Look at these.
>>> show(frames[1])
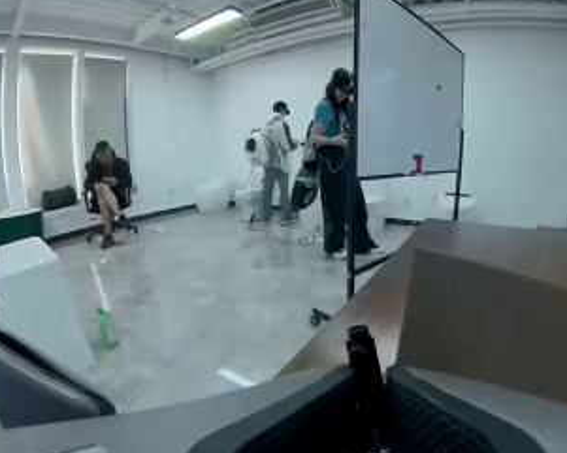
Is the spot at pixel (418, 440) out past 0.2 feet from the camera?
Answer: yep
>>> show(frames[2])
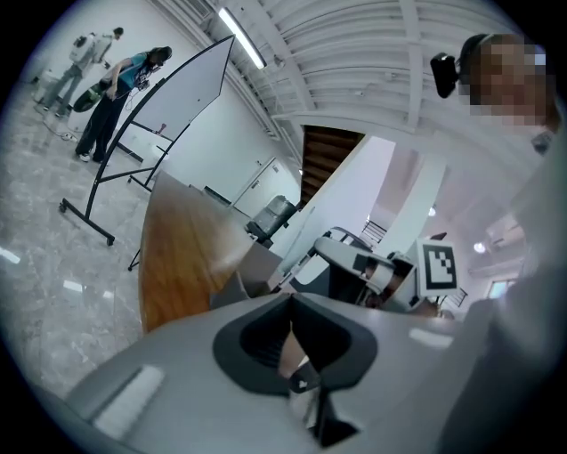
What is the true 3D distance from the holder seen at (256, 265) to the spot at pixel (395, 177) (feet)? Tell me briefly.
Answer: About 13 feet, straight-line.
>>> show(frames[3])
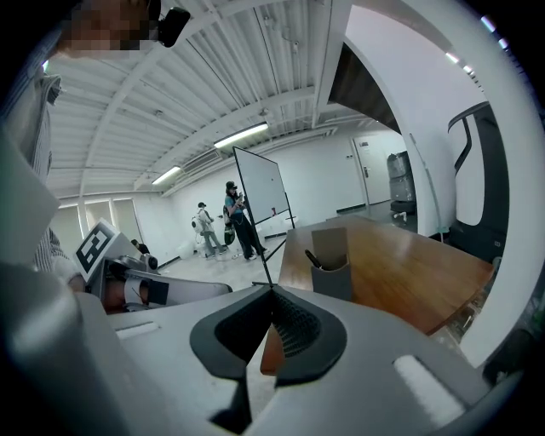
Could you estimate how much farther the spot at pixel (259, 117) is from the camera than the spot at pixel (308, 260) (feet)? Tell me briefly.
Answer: Depth difference is 6 feet.
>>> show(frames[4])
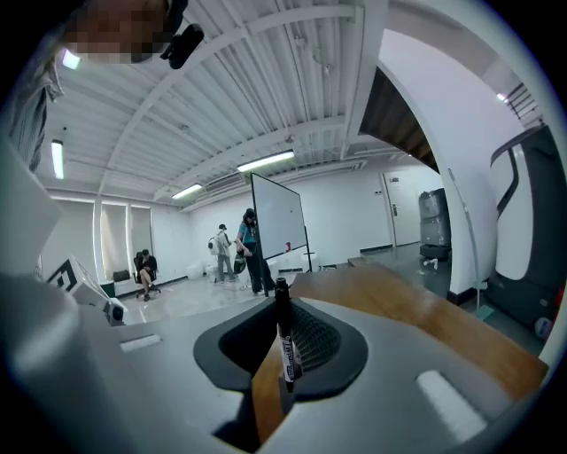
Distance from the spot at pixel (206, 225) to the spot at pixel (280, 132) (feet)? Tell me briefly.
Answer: Estimated: 12 feet.
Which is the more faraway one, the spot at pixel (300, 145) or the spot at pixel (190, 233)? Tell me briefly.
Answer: That's the spot at pixel (190, 233).
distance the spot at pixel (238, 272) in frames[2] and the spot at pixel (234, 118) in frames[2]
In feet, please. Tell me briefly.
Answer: It's about 11 feet.
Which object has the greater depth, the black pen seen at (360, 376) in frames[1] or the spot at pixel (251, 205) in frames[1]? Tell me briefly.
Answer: I think the spot at pixel (251, 205) in frames[1].
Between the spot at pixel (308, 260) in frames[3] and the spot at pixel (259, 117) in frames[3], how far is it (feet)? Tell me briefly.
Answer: Approximately 9 feet.
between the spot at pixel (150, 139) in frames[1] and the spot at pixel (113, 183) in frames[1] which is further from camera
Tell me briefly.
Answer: That would be the spot at pixel (150, 139) in frames[1].
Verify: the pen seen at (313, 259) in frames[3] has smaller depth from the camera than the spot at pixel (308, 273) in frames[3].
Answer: yep
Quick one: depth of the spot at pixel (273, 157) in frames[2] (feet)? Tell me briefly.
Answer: Around 12 feet.
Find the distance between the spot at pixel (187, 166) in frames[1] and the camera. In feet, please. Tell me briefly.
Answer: The spot at pixel (187, 166) in frames[1] sits about 16 feet away.
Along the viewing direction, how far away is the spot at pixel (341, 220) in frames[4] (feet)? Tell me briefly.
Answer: Close to 10 feet.
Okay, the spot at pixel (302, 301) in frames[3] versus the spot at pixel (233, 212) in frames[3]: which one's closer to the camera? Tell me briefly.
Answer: The spot at pixel (302, 301) in frames[3].
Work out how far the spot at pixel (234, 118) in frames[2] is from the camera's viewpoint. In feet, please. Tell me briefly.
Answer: I'd say 8 feet.
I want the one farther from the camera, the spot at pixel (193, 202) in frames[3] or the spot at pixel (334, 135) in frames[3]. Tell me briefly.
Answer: I'd go with the spot at pixel (193, 202) in frames[3].
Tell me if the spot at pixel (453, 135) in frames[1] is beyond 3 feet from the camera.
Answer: yep
